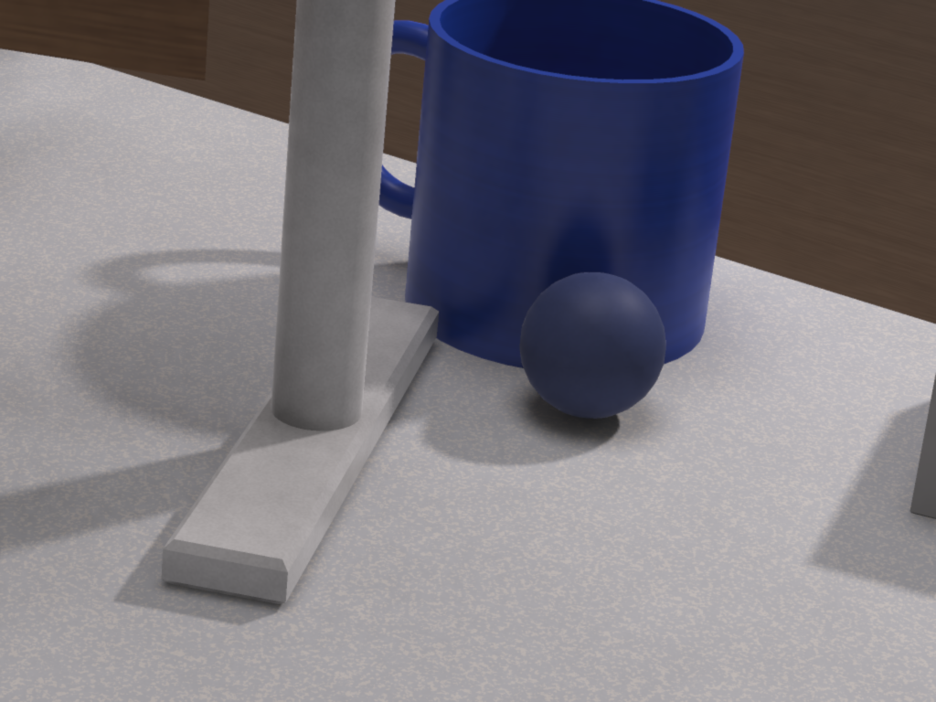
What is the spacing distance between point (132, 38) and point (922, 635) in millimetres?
235

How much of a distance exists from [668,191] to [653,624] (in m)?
0.154

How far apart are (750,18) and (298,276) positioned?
353.3 centimetres

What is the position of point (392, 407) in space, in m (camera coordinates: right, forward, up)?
(-0.020, 0.659, -0.015)

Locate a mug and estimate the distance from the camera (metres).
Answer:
(565, 160), 0.674 metres

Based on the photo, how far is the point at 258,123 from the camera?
86.9cm

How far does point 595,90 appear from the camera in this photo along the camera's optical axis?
665 millimetres

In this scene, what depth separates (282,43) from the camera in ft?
12.195

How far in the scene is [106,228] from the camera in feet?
2.518

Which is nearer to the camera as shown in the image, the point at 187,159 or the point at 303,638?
the point at 303,638

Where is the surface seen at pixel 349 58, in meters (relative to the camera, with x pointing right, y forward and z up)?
(-0.028, 0.585, 0.069)

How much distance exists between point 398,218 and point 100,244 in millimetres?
100

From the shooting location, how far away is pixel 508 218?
0.685 metres

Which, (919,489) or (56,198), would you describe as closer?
(919,489)

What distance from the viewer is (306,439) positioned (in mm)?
621

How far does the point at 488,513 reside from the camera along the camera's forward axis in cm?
61.9

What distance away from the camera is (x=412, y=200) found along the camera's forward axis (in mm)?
748

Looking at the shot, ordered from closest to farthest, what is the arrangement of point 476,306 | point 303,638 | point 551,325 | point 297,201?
1. point 303,638
2. point 297,201
3. point 551,325
4. point 476,306
